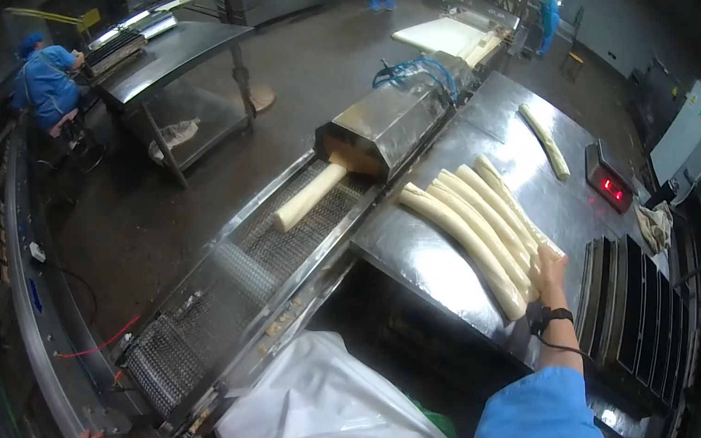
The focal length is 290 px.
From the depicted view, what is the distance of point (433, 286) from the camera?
898mm

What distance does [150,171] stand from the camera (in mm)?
1590

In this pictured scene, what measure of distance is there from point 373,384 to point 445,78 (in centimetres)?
88.0

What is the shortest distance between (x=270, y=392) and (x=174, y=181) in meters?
1.572

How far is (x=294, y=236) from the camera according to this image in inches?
23.47

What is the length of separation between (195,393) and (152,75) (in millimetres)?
1327

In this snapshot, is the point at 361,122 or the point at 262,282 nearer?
the point at 262,282

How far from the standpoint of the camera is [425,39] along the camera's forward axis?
112.6 centimetres

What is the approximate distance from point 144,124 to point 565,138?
2.574 meters

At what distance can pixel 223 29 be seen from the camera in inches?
48.33

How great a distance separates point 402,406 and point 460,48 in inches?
56.73

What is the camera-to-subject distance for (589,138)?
95.1 centimetres

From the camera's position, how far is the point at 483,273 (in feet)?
1.788

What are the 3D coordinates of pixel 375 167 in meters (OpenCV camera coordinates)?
(0.058, -0.119, 0.647)

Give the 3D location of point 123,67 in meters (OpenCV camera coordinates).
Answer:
(-1.162, -0.833, 0.986)

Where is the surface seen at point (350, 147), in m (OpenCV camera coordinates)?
(0.001, -0.166, 0.654)

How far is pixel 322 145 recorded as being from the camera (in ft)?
2.286

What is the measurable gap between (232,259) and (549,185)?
0.923 m

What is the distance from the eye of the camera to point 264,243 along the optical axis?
58.1cm
